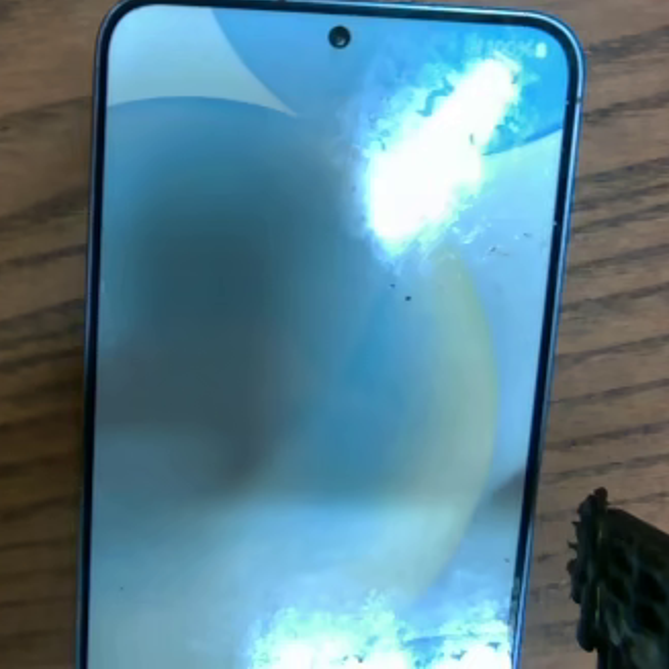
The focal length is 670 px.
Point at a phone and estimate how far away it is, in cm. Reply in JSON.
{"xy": [338, 136], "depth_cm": 10.4}
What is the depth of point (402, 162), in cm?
10.4
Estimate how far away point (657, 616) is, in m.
0.077
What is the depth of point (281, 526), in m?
0.112
